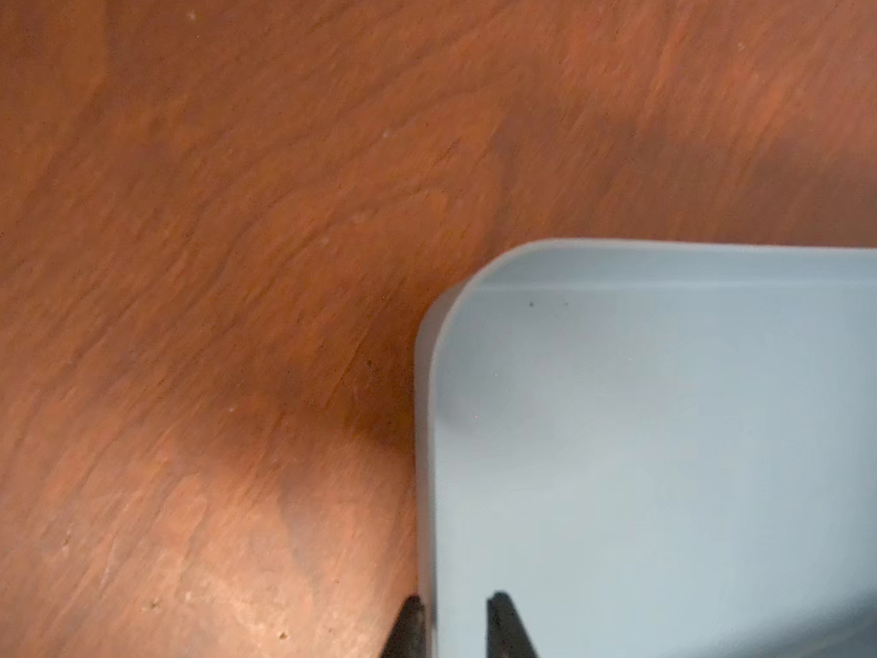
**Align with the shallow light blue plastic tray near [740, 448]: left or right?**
right

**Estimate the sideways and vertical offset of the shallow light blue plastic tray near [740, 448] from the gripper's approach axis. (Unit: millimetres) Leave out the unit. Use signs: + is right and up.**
112, -21

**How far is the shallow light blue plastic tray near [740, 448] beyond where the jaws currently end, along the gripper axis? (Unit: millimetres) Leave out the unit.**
79

